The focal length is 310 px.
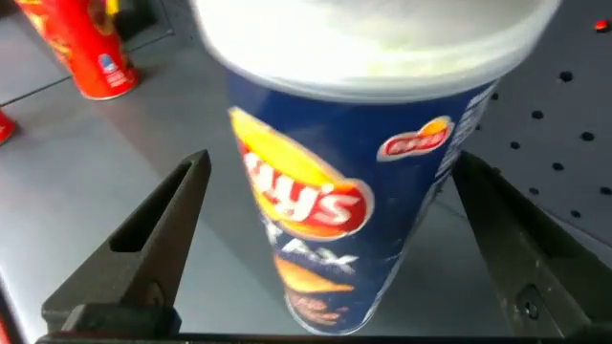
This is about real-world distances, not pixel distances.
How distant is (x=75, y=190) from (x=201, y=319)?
6.97 inches

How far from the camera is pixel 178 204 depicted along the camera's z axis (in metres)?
0.09

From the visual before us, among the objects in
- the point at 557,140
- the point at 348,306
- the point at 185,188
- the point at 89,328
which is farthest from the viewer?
the point at 557,140

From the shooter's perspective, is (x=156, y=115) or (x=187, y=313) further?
(x=156, y=115)

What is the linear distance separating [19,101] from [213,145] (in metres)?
0.25

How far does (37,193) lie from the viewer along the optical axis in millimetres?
282

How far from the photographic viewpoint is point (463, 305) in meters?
0.22

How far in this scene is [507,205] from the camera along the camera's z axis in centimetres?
9.3

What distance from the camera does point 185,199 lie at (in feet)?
0.33

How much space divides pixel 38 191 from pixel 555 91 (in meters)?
0.40

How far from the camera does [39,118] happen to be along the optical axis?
346mm

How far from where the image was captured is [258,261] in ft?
0.79

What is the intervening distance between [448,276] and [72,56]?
0.41m

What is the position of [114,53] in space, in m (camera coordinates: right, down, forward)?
(-0.211, -0.134, 0.340)

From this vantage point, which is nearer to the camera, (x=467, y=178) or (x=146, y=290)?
(x=146, y=290)

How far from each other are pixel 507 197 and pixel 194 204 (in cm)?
10.0

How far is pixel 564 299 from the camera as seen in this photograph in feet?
0.22

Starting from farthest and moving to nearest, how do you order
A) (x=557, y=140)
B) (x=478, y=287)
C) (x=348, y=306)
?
1. (x=478, y=287)
2. (x=557, y=140)
3. (x=348, y=306)

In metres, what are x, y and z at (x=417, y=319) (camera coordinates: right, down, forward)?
(0.076, 0.099, 0.216)

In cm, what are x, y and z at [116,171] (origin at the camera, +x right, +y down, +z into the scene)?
(-18.2, -0.4, 29.8)

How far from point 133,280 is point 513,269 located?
0.10m

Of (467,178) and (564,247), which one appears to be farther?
(467,178)

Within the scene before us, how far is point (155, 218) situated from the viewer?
8.9cm
